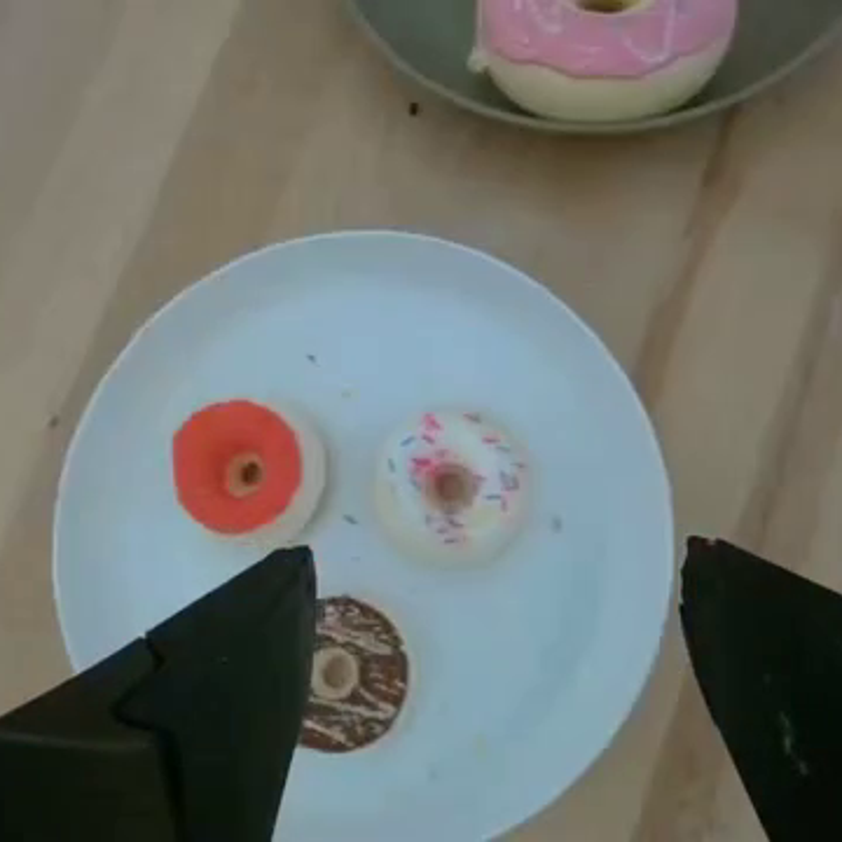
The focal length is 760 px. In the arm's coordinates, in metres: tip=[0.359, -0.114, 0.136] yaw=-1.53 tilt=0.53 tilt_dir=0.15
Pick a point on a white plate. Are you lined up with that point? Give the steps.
White plate: at (136, 445)
Spot straight below the gripper: (481, 561)
Offset right in the picture ≈ -0.118 m
Offset up in the picture ≈ 0.040 m
Picture right, in the arm's axes = (cos(yaw), sin(yaw)) = (cos(-1.53), sin(-1.53)) = (0.041, -0.999)
Picture up, in the arm's axes = (-sin(yaw), cos(yaw)) = (0.999, 0.041)
Move = offset right × picture right + offset up × picture up = -0.118 × (0.041, -0.999) + 0.040 × (0.999, 0.041) = (0.035, 0.120) m
New position = tip + move = (0.359, -0.114) + (0.035, 0.120) = (0.394, 0.006) m
Distance to move = √(0.035² + 0.120²) = 0.125 m
Lined up (within 0.02 m)? 0.125 ≥ 0.02, so no
